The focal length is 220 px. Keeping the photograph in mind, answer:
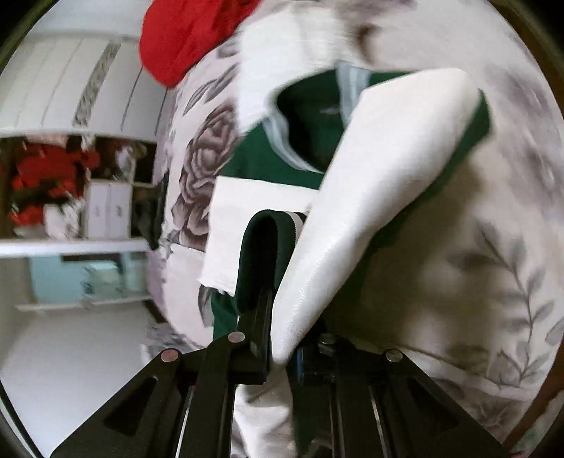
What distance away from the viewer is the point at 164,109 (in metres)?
1.19

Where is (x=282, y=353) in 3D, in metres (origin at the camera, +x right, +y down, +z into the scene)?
(0.000, 0.045, 0.079)

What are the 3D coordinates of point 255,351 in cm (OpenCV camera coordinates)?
(-1.1, 4.4, 7.8)

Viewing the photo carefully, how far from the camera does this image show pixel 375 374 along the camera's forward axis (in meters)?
0.06

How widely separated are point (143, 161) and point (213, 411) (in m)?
1.69

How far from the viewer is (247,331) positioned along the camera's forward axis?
0.09 meters

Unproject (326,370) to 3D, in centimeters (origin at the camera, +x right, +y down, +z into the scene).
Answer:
(1.6, 4.6, 6.7)

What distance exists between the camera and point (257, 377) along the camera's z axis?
69mm

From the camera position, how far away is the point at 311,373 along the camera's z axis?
0.07 meters

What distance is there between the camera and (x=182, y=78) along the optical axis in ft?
2.30

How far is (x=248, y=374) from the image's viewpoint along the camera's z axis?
0.225 ft

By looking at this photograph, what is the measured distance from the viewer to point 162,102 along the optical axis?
1158mm

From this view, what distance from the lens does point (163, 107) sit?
117.8cm
